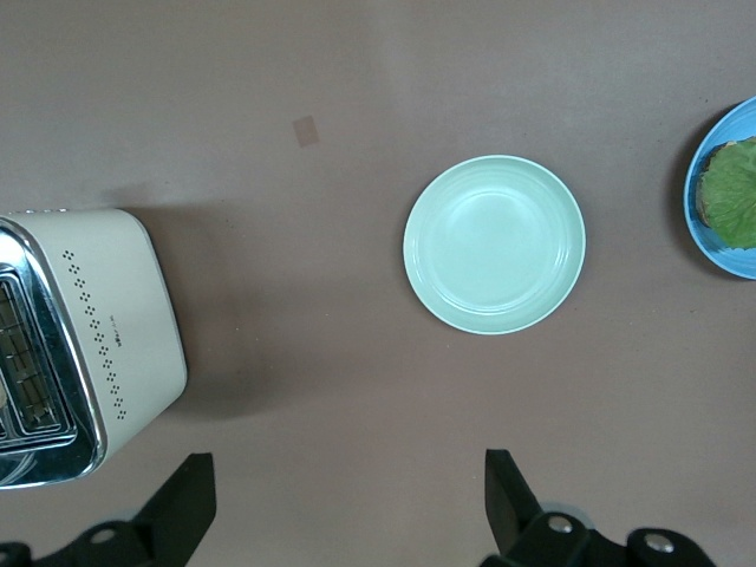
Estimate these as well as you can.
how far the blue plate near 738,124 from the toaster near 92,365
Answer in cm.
About 68.7 cm
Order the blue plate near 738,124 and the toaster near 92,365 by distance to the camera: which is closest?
The toaster
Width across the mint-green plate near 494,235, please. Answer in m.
About 0.201 m
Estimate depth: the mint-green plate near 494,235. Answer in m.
About 0.520 m
